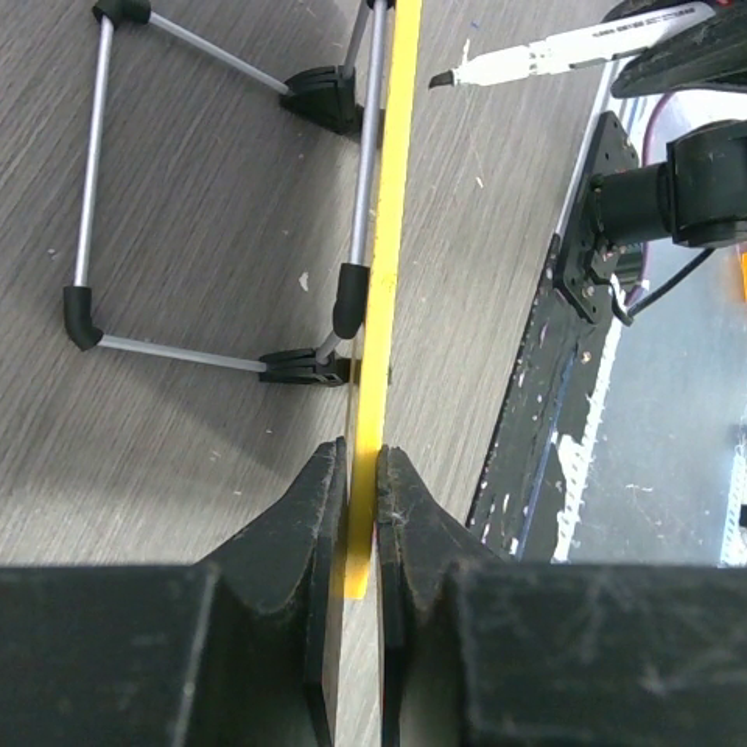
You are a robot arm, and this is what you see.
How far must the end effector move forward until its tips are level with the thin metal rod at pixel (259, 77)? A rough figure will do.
255 mm
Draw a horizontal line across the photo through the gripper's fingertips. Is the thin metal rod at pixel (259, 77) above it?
yes
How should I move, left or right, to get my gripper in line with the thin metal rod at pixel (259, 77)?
left
